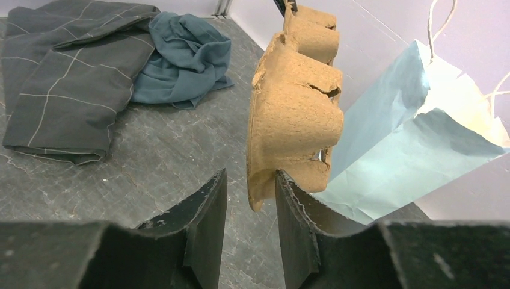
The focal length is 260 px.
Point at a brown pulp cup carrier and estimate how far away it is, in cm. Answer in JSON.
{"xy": [296, 115], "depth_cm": 12.7}
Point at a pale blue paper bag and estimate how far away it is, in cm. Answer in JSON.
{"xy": [406, 150], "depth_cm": 34.8}
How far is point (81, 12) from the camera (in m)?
0.508
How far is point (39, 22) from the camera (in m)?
0.459
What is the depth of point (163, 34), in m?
0.488
